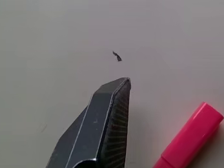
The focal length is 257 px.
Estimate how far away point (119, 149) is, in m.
0.074
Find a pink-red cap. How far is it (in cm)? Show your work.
Position in the image: (188, 141)
Edge pixels: (176, 135), (197, 152)
Apparent span = √((197 - 176)² + (152 - 135)²) = 27 px
Actual span ≈ 1.1 cm
Depth = focal length · actual span / apparent span = 257 · 1.1 / 27 = 10.5 cm
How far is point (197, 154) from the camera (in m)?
0.107
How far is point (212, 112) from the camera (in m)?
0.105
